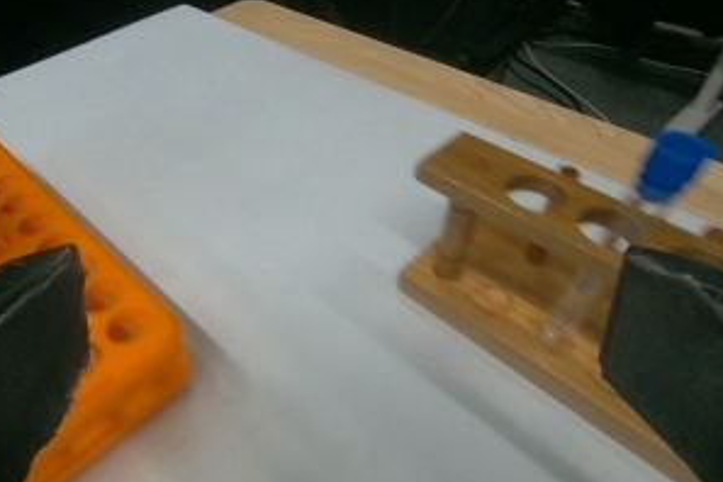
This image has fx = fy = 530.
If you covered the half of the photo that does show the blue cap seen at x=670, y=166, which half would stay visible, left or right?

Left.

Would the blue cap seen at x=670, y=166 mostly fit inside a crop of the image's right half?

Yes.

